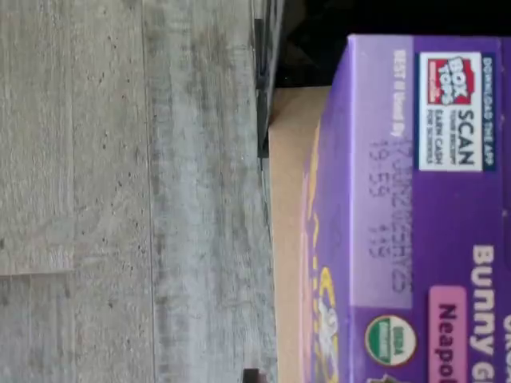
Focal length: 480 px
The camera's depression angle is 84 deg.
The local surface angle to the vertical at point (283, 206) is 72 deg.
